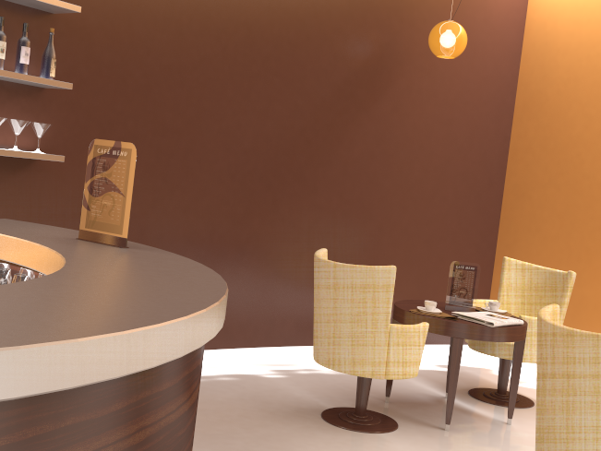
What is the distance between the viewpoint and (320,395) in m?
5.57

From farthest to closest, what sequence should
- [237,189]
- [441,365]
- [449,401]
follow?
[441,365]
[237,189]
[449,401]

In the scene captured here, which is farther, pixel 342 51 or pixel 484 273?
pixel 484 273

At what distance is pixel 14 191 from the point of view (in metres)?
4.77

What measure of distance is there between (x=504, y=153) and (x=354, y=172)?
65.4 inches

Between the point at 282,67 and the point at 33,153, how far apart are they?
223 centimetres

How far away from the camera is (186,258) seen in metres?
3.11

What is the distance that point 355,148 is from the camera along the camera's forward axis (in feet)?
21.8

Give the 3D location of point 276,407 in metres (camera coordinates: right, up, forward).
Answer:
(-0.15, -1.14, 5.17)

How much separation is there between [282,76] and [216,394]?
241 cm

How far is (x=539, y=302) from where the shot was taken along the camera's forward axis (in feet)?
20.5

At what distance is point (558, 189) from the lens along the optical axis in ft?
22.8

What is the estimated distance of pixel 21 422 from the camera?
159 cm

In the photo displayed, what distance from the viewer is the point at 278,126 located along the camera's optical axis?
6.19m

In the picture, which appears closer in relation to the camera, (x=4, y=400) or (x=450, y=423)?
(x=4, y=400)

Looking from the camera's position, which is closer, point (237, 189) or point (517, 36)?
point (237, 189)

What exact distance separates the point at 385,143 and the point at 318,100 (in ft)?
2.49

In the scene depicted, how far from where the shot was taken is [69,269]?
2.48 meters

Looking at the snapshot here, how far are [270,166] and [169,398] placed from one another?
421 cm

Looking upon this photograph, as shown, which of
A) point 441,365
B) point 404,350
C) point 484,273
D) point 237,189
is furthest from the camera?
point 484,273

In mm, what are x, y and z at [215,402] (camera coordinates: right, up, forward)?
(-527, -1097, 5103)

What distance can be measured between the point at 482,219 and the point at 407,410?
2.54 metres

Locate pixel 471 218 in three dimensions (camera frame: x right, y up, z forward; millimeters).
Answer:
(1534, 68, 7381)
